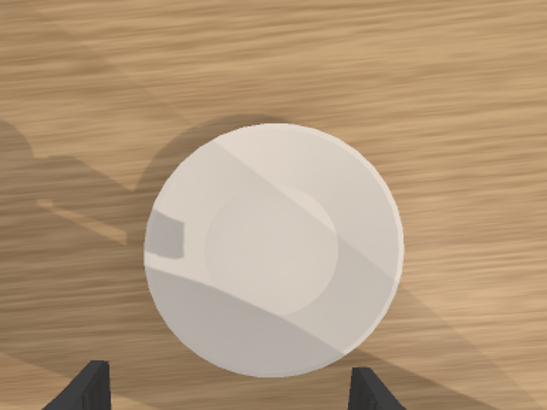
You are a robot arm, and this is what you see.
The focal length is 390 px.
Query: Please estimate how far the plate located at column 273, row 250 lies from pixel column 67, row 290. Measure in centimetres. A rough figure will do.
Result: About 13 cm.
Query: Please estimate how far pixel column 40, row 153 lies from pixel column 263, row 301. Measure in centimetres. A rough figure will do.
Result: About 16 cm.
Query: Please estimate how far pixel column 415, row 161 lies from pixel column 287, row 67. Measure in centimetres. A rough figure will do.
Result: About 9 cm.
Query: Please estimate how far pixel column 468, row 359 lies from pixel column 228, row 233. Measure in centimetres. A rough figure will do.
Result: About 18 cm.
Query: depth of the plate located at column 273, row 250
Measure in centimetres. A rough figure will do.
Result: About 24 cm.
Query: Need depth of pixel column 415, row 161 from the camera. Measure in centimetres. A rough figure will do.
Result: About 25 cm.
